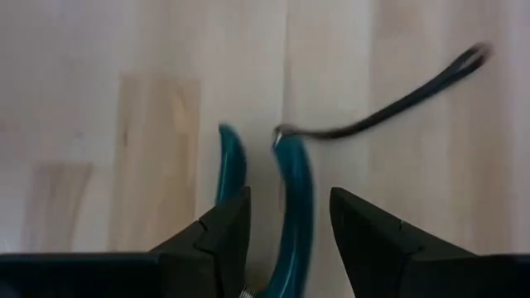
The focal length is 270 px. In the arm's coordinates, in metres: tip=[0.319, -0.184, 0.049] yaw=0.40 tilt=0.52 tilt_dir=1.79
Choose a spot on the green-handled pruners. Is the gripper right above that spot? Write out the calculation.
Green-handled pruners: at (300, 199)
Spot straight below the gripper: (286, 198)
Offset right in the picture ≈ 0.006 m
Offset up in the picture ≈ 0.000 m
Picture right, in the arm's axes = (cos(yaw), sin(yaw)) = (cos(0.40), sin(0.40)) = (0.921, 0.389)
Picture up, in the arm's axes = (-sin(yaw), cos(yaw)) = (-0.389, 0.921)
Move = offset right * picture right + offset up * picture up = 0.006 * (0.921, 0.389) + 0.000 * (-0.389, 0.921) = (0.006, 0.002) m
Target = tip + move = (0.319, -0.184) + (0.006, 0.002) = (0.325, -0.182) m
Length of the move = sqrt(0.006^2 + 0.002^2) = 0.006 m
Lined up (within 0.02 m)? 0.006 < 0.02, so yes
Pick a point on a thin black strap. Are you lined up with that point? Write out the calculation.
Thin black strap: at (389, 112)
Spot straight below the gripper: (286, 198)
Offset right in the picture ≈ 0.057 m
Offset up in the picture ≈ 0.044 m
Picture right, in the arm's axes = (cos(yaw), sin(yaw)) = (cos(0.40), sin(0.40)) = (0.921, 0.389)
Picture up, in the arm's axes = (-sin(yaw), cos(yaw)) = (-0.389, 0.921)
Move = offset right * picture right + offset up * picture up = 0.057 * (0.921, 0.389) + 0.044 * (-0.389, 0.921) = (0.035, 0.063) m
Target = tip + move = (0.319, -0.184) + (0.035, 0.063) = (0.354, -0.121) m
Length of the move = sqrt(0.035^2 + 0.063^2) = 0.072 m
Lined up (within 0.02 m)? 0.072 >= 0.02, so no
